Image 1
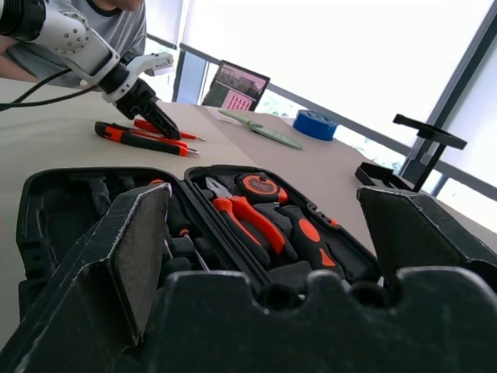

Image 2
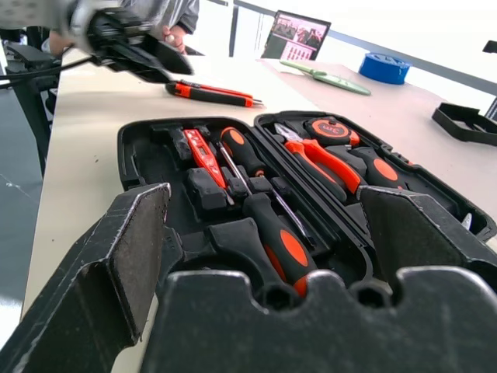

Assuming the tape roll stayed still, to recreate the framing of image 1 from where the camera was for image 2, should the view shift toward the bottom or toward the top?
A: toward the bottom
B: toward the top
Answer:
B
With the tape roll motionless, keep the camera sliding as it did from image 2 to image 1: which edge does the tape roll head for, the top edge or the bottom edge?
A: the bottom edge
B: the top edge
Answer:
A
